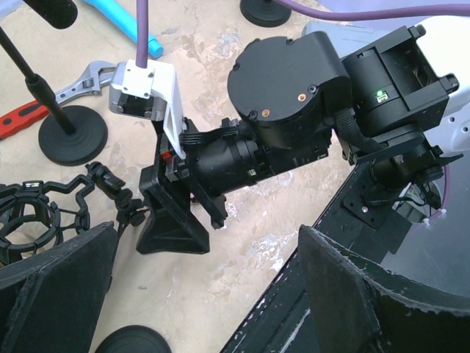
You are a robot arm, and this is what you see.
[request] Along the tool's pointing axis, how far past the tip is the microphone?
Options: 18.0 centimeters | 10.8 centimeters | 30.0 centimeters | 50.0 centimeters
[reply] 30.0 centimeters
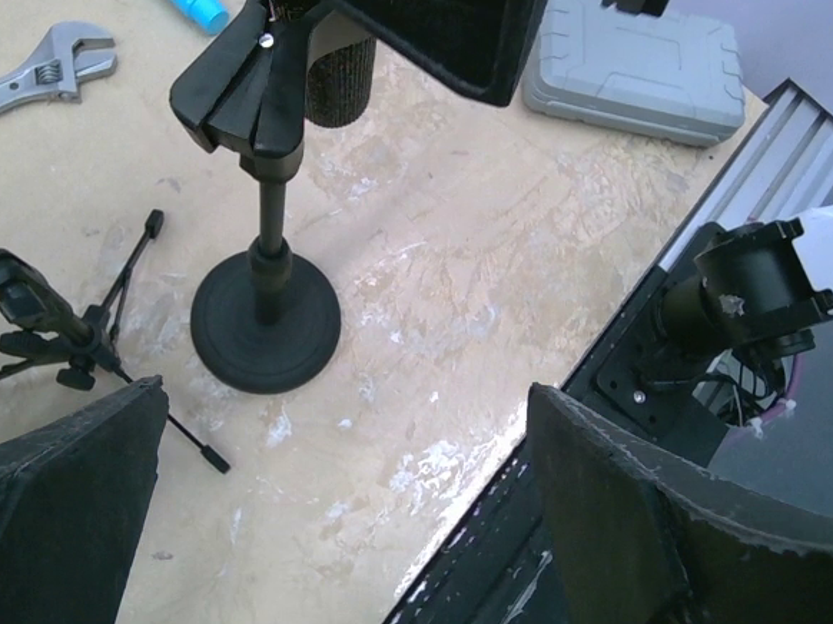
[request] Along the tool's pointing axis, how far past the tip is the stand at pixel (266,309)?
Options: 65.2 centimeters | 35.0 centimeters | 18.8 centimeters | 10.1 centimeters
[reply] 18.8 centimeters
